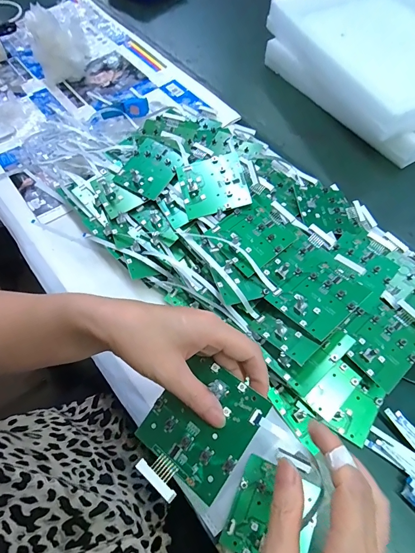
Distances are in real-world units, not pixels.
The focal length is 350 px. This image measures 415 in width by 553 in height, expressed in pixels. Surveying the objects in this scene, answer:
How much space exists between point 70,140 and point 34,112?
129mm

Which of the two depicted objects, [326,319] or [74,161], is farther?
[74,161]

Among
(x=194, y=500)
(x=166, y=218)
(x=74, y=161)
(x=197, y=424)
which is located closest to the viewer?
(x=197, y=424)

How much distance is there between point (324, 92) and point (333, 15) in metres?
0.187

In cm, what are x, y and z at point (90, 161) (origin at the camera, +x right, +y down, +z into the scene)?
(-17.1, -16.8, 50.4)

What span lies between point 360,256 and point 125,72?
56.5cm

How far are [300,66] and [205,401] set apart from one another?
0.631 meters

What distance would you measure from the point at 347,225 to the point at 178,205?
228 millimetres

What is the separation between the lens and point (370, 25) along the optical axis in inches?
26.62

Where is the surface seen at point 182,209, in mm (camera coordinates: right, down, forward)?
(-31, -84, 434)

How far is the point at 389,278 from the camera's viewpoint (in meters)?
0.402

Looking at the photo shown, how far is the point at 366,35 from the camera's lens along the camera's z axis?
67.2 centimetres

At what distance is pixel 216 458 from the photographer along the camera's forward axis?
241 millimetres

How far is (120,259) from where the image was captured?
1.423ft

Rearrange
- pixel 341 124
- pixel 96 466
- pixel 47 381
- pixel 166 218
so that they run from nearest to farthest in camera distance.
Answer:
pixel 96 466, pixel 166 218, pixel 341 124, pixel 47 381

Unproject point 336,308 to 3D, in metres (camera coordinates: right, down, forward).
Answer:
(0.130, 0.032, 0.350)

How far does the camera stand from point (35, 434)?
0.359 m

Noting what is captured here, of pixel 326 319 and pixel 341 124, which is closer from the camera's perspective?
pixel 326 319

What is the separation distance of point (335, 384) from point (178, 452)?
195mm

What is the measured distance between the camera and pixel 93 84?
66.2 cm

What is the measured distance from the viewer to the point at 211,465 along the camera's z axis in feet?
0.789

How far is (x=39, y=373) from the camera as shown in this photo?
796mm

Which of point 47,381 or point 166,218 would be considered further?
point 47,381
